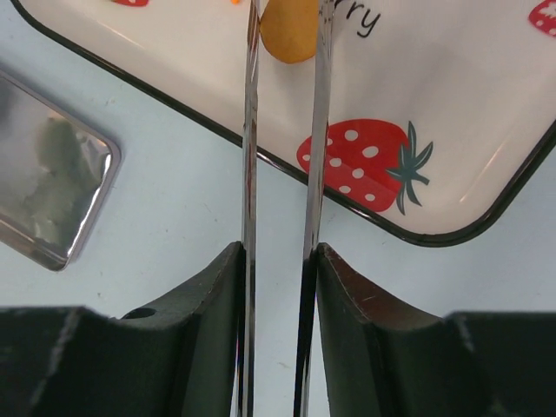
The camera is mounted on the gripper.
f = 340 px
Of the point at <306, 37> and the point at <327, 293>, the one in front from the camera's view is the point at <327, 293>.
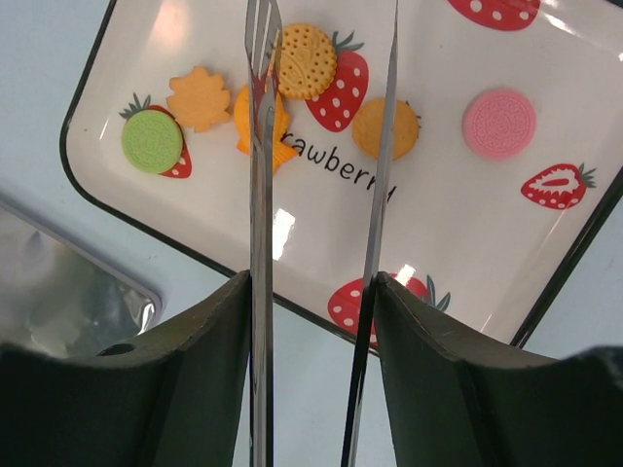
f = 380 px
Of the point at <340, 391> and the point at <425, 428>, the one in front from the camera's view is the point at <425, 428>.
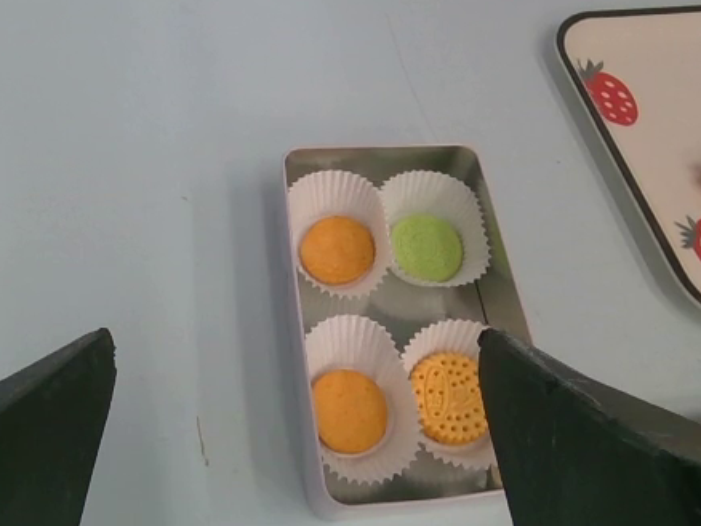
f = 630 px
Of the point at <53, 286> and the point at <66, 432>, the one in front from the camera's view is the point at <66, 432>.
